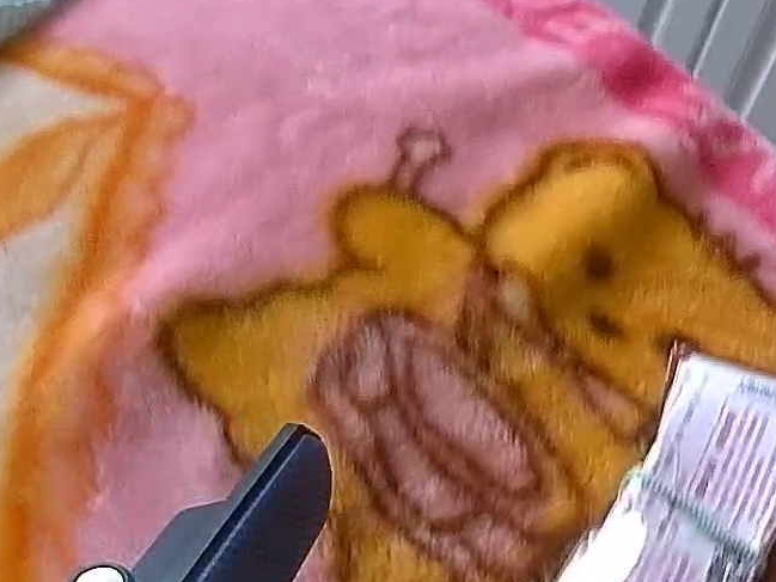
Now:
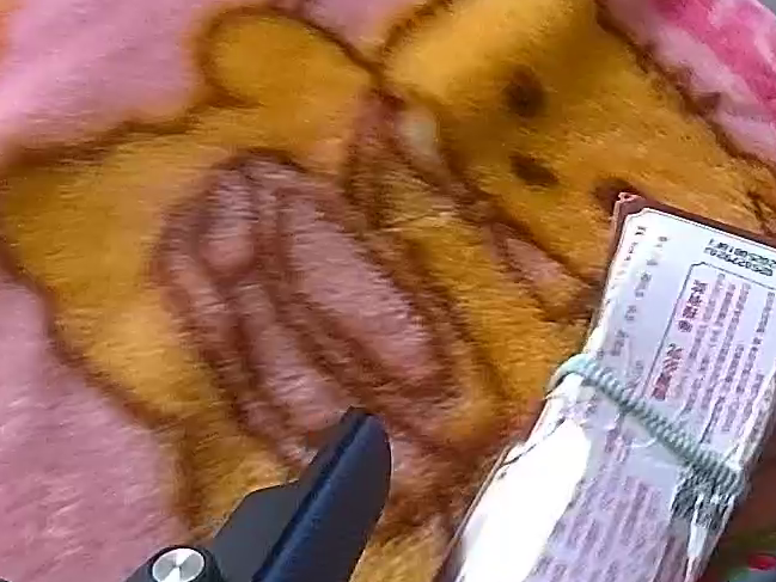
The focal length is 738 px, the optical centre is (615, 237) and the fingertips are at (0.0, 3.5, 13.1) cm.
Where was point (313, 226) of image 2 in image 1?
[435, 368]
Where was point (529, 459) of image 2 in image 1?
[600, 539]
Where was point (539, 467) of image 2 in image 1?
[608, 545]
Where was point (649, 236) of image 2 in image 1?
[695, 376]
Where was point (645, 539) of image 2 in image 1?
out of view
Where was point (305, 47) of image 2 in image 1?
[420, 223]
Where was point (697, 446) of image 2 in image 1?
[727, 531]
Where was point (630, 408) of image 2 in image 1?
[678, 503]
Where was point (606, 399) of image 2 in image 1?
[660, 497]
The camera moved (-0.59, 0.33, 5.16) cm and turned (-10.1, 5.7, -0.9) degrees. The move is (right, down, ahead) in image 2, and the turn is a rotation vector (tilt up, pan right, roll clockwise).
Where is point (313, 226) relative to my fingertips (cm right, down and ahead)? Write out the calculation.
In image 1: (435, 368)
Lens distortion: too large to triangulate
Estimated depth ~ 16.1 cm
Right of the camera ~ -7.0 cm
Down from the camera ~ -0.3 cm
Offset = (right, down, depth) - fingertips = (-7.0, -0.3, 16.1) - (0.0, 3.5, 13.1) = (-7.0, -3.8, 3.0) cm
Is that point where the fingertips would close? no
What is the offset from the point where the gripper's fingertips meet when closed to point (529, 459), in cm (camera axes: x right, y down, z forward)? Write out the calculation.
In image 1: (600, 539)
Lens distortion: too large to triangulate
Estimated depth ~ 12.4 cm
Right of the camera ~ -1.5 cm
Down from the camera ~ 3.9 cm
Offset = (right, down, depth) - fingertips = (-1.5, 3.9, 12.4) - (0.0, 3.5, 13.1) = (-1.5, 0.4, -0.7) cm
Is that point where the fingertips would close? yes
